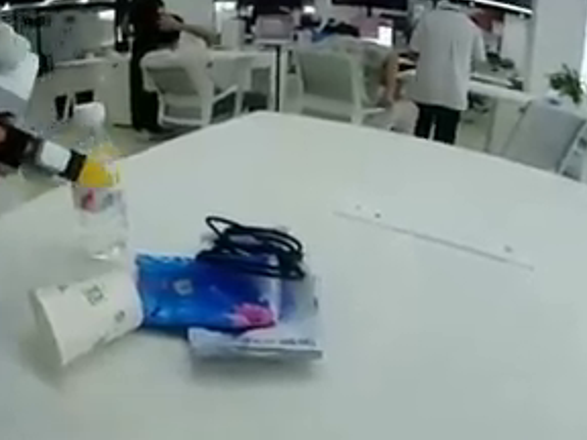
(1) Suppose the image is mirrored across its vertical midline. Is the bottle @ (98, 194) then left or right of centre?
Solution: right
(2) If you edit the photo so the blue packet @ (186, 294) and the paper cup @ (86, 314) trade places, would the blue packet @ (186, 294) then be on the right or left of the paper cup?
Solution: left
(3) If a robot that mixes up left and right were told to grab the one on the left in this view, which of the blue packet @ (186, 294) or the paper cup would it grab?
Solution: the blue packet
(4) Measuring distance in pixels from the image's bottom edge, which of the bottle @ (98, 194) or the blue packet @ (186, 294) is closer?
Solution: the blue packet
